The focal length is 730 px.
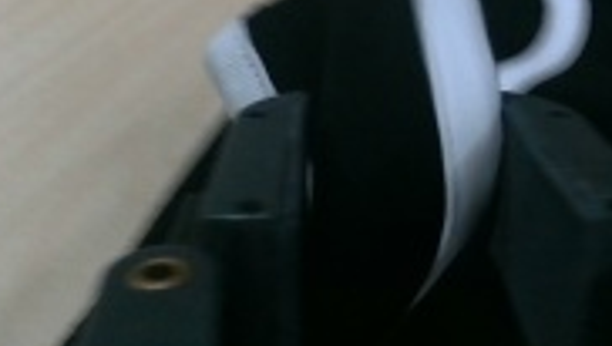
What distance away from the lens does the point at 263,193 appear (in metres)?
0.08

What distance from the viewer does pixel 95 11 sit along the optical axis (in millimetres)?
216

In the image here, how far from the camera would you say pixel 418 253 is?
0.351ft

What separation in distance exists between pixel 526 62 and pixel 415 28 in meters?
0.09

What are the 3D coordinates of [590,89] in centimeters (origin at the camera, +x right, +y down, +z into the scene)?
(7.8, -2.3, 19.5)

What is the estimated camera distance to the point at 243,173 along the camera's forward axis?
3.37 inches

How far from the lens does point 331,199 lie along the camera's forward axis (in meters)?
0.11

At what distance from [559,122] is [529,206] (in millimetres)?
13

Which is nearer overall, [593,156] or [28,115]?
[593,156]

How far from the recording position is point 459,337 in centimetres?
16.5

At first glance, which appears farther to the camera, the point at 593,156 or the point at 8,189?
the point at 8,189

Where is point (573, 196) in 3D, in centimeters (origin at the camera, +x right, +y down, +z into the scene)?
(2.9, 0.2, 7.8)

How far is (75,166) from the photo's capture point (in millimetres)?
190

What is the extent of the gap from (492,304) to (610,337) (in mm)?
91

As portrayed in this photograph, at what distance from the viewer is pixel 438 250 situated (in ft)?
0.35

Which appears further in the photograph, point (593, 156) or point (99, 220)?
point (99, 220)

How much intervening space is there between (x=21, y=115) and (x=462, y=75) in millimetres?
134

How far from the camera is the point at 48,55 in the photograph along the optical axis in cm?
20.8

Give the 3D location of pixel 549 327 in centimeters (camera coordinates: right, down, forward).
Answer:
(2.9, 1.8, 8.6)

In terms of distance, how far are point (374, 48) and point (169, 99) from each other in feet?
0.31
